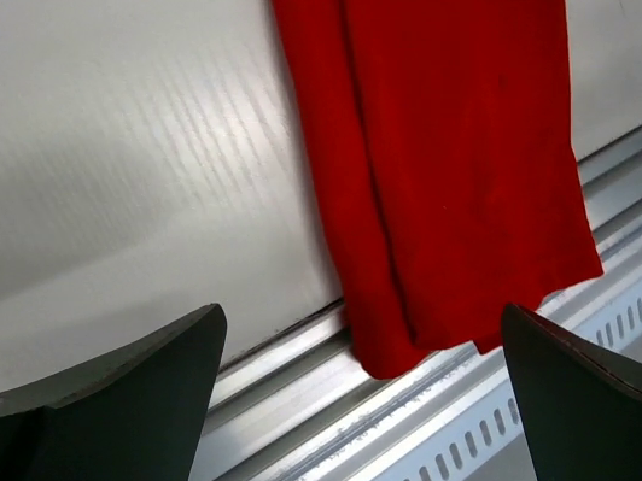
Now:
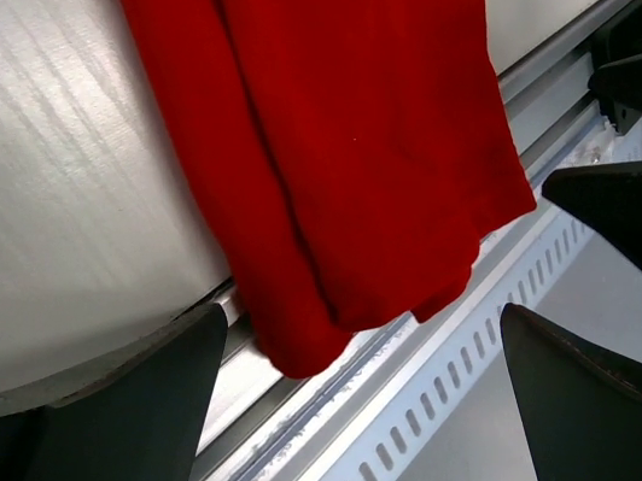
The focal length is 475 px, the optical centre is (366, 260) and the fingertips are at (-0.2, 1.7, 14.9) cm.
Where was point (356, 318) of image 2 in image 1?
[429, 341]
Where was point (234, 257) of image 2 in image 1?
[346, 282]
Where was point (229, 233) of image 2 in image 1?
[345, 264]
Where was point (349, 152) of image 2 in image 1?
[439, 215]
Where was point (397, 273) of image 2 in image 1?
[467, 312]
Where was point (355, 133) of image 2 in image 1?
[446, 199]
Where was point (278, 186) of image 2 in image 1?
[383, 234]
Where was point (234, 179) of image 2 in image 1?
[353, 226]
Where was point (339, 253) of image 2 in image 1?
[423, 290]
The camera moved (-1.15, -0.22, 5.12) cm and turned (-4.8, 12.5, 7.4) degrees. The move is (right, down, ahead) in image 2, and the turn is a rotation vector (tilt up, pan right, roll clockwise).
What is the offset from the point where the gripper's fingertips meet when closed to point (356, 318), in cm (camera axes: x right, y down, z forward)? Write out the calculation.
In image 1: (429, 341)
Lens distortion: small
Corrected for the turn = (429, 341) rotated by (4.8, -12.5, -7.4) degrees = (332, 298)
Shift in x = 332 - 356 = -24 px
Pixels from centre = 332 - 366 = -34 px
Depth = (focal length * move right - pixels from centre * move ahead) / shift = (475 * (-1.15) - (-34) * 5.12) / (-24) = (-546.25 - (-174.08)) / (-24) = -372.17 / (-24) = 15.5 cm
Right of the camera = (x - centre x) * depth / focal length = (356 - 366) * 15.5 / 475 = -0.3 cm
Down from the camera = (y - centre y) * depth / focal length = (318 - 260) * 15.5 / 475 = 1.9 cm
From the fingertips = (right, down, depth) - fingertips = (-0.3, 1.9, 15.5) - (-0.2, 1.7, 14.9) = (-0.1, 0.2, 0.6) cm
Between the fingers? yes
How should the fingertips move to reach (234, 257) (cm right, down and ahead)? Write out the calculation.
In image 1: (346, 282)
Lens distortion: small
Corrected for the turn = (346, 282) rotated by (4.8, -12.5, -7.4) degrees = (240, 252)
Shift in x = 240 - 234 = 6 px, too small to triangulate
Estimated depth ~ 14.5 cm
Right of the camera = (x - centre x) * depth / focal length = (234 - 366) * 14.5 / 475 = -4.0 cm
Down from the camera = (y - centre y) * depth / focal length = (257 - 260) * 14.5 / 475 = -0.1 cm
From the fingertips = (right, down, depth) - fingertips = (-4.0, -0.1, 14.5) - (-0.2, 1.7, 14.9) = (-3.8, -1.8, -0.4) cm
Between the fingers? maybe
